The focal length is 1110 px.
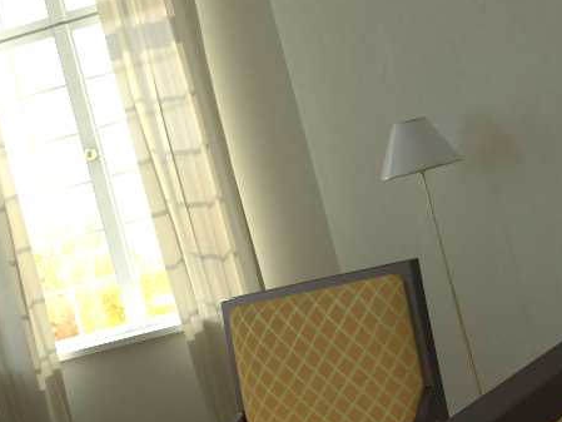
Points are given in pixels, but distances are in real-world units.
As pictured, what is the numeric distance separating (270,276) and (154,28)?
1.47 m

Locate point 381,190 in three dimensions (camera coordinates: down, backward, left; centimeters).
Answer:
(-10, -562, -51)

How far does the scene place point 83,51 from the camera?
647 centimetres

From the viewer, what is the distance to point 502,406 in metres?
0.87

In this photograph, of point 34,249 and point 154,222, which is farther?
point 34,249

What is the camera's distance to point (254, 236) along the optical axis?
605 centimetres

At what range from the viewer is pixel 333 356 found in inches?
116

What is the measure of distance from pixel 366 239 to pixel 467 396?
3.14 feet

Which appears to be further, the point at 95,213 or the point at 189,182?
the point at 95,213

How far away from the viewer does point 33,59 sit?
6.51 metres

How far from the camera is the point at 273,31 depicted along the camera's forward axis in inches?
236

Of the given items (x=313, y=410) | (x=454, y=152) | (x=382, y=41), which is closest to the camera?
(x=313, y=410)

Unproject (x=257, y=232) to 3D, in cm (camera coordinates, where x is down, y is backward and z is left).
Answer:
(12, -604, 13)

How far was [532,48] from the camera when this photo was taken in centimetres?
472

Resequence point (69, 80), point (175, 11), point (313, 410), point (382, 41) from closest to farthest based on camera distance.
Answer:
point (313, 410), point (382, 41), point (175, 11), point (69, 80)

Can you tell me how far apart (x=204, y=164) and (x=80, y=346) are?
53.1 inches

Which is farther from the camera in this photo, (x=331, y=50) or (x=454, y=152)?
(x=331, y=50)

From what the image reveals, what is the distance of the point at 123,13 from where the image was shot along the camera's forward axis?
5.93 metres

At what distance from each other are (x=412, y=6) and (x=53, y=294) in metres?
2.77

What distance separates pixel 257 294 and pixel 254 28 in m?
3.11

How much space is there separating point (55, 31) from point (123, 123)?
2.17 feet

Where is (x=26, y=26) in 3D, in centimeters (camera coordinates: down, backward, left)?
(-108, -650, 149)

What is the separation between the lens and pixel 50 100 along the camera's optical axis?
21.3ft
